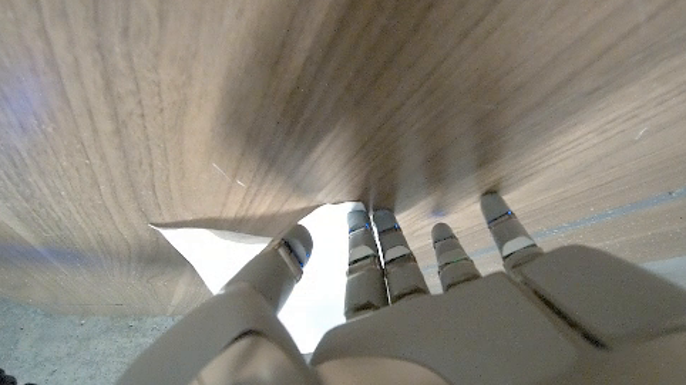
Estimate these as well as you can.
(1) Which of these is closer to the viewer: point column 582, row 100 or point column 608, row 30?
A: point column 608, row 30 B: point column 582, row 100
Solution: A: point column 608, row 30
(2) Given 9.2 cm, is point column 595, row 162 nearer the camera than that?
A: Yes B: No
Solution: B: No
(3) Measure how far point column 673, row 100 and point column 86, row 61 are from each other.
A: 114.2 cm B: 34.6 cm C: 62.8 cm D: 19.0 cm
Solution: D: 19.0 cm
(4) Distance of point column 676, row 189 from the lens?
A: 5.0 cm B: 17.2 cm C: 9.2 cm D: 2.7 cm
Solution: B: 17.2 cm
(5) Next: point column 673, row 100 or point column 570, row 0, which is closer to the camera?
A: point column 673, row 100 B: point column 570, row 0
Solution: B: point column 570, row 0
(6) How far is point column 86, row 61 from me, looking through this camera?
A: 2.8 cm B: 5.2 cm C: 9.6 cm
Solution: C: 9.6 cm
